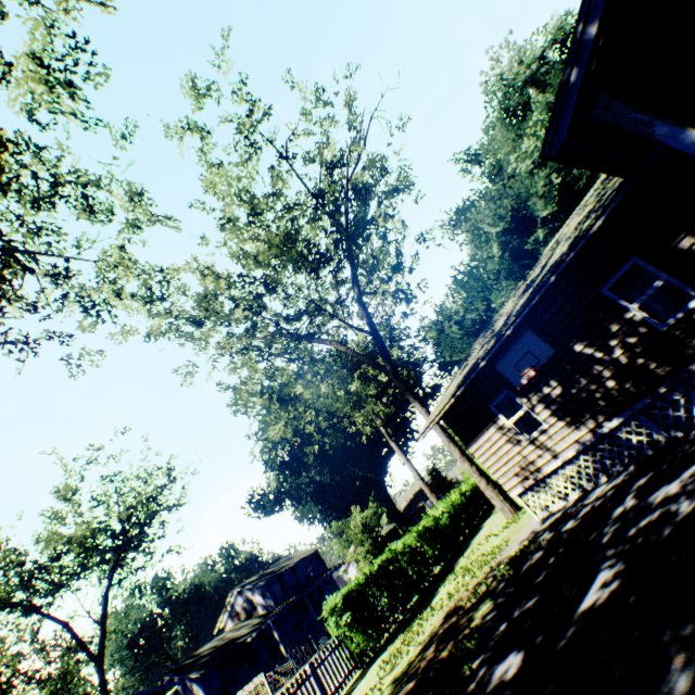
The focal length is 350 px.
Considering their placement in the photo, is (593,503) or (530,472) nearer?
(593,503)

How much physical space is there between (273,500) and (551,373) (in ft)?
143

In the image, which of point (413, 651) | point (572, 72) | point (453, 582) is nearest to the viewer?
point (572, 72)

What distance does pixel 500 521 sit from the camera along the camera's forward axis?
16938mm

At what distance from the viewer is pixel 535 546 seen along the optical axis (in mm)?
9148

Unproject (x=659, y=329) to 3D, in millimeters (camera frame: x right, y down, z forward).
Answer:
(7356, -422, 8188)

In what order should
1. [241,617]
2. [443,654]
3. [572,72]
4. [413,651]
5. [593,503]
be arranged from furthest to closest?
[241,617] → [413,651] → [593,503] → [443,654] → [572,72]

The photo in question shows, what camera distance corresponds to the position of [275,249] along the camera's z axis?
58.1 feet

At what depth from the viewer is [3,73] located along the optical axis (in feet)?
23.3

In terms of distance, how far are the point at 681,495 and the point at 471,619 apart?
5.32 meters

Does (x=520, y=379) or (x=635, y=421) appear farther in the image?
(x=520, y=379)

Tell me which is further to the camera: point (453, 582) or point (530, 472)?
point (453, 582)

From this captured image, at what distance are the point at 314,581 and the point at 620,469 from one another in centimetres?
4268

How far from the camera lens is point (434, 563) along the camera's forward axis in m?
17.6

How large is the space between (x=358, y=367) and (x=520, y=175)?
21.0 m

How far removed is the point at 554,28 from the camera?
97.0 feet

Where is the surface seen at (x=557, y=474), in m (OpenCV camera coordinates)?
(6.62, 3.99, 10.95)

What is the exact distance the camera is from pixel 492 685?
5.17 m

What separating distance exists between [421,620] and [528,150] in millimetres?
31857

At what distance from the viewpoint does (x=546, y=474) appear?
11.2m

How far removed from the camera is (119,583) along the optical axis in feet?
122

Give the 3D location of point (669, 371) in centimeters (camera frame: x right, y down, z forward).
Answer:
(764, 58, 824)

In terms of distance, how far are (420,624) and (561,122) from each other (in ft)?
44.3
